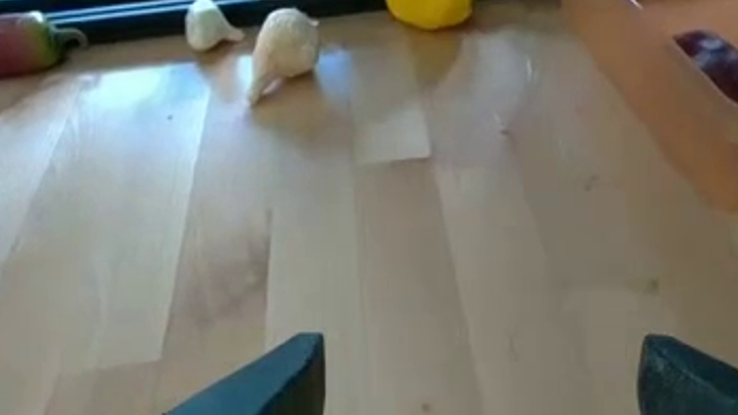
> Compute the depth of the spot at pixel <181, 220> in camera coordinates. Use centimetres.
38.9 cm
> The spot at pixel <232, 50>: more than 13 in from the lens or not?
yes
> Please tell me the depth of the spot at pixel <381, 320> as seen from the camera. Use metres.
0.320 m
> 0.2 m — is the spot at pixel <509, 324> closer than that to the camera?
no
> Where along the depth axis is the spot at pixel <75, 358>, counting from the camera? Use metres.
0.325 m
